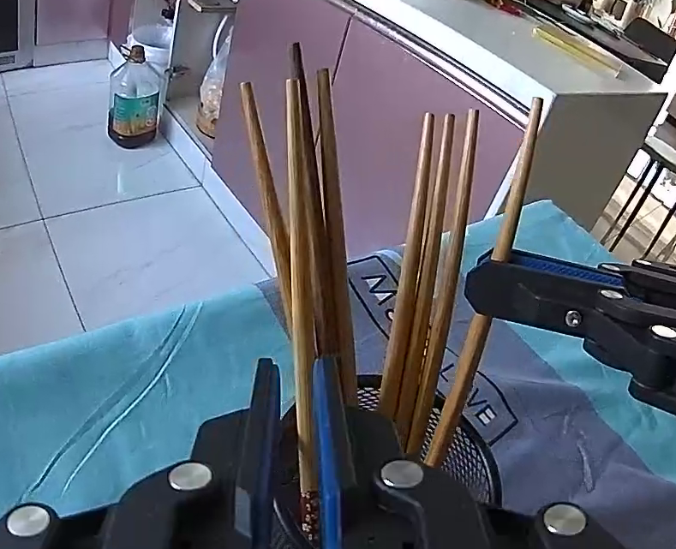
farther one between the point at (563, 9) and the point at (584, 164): The point at (563, 9)
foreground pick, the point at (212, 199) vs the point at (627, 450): The point at (627, 450)
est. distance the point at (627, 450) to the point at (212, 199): 1.4 m
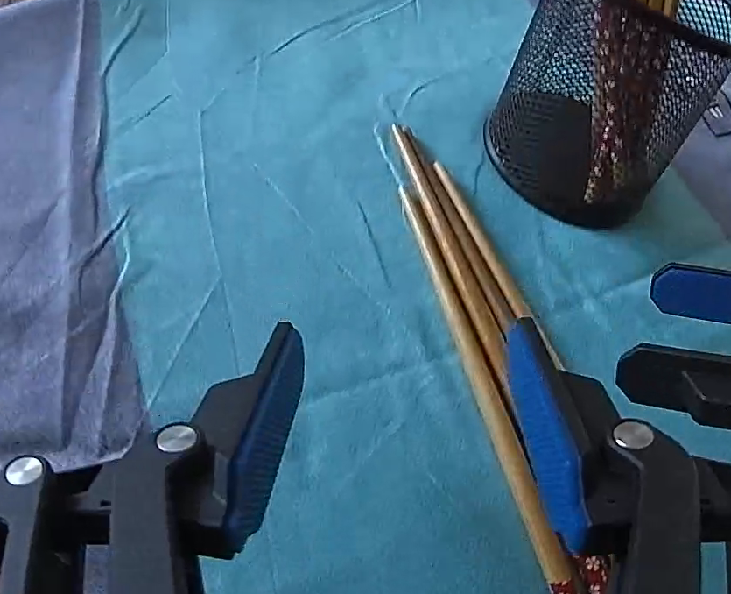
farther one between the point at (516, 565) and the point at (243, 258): The point at (243, 258)
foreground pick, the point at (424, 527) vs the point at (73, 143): The point at (424, 527)
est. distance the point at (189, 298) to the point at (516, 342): 0.1 m
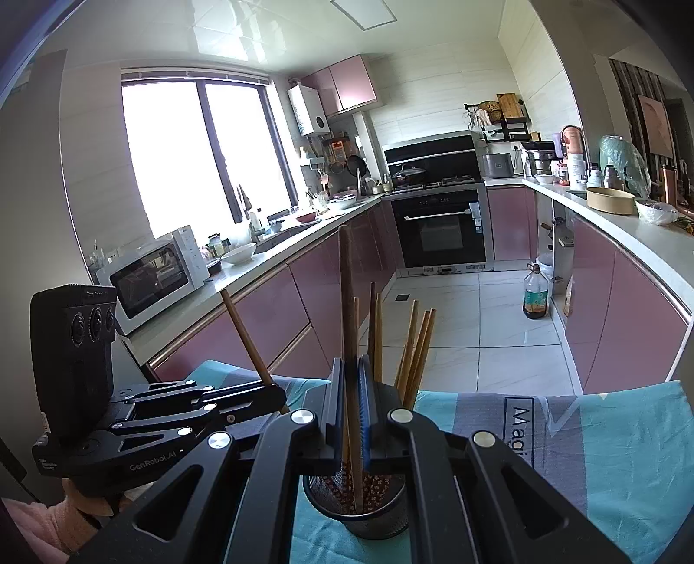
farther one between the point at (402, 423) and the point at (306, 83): The point at (306, 83)
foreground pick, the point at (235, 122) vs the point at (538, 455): The point at (538, 455)
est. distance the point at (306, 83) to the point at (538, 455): 3.1 m
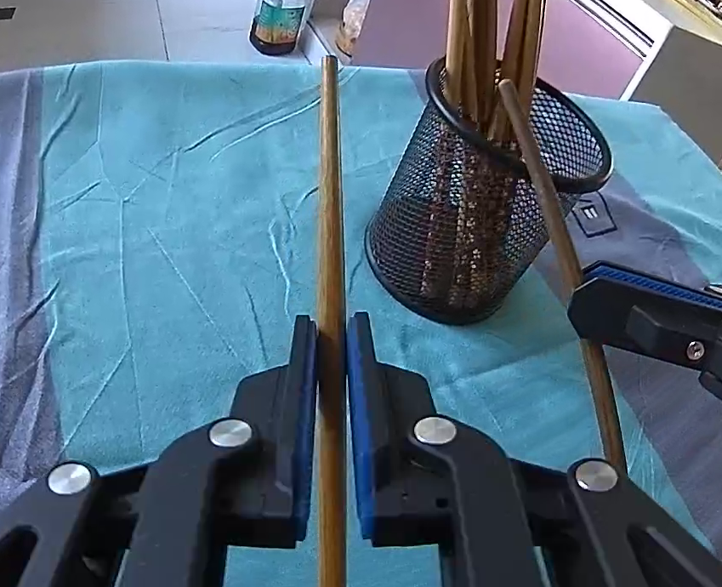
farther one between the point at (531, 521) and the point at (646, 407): The point at (646, 407)
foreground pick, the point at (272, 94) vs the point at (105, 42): The point at (272, 94)
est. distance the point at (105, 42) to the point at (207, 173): 1.6 m
